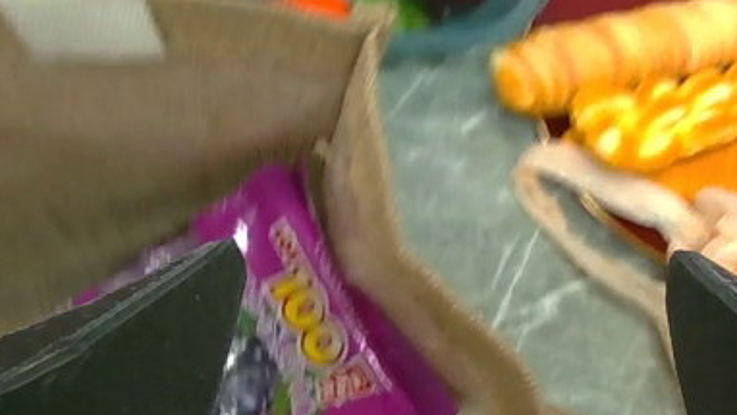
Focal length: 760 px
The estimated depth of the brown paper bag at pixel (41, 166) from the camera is 29.0 cm.
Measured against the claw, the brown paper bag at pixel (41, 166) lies left.
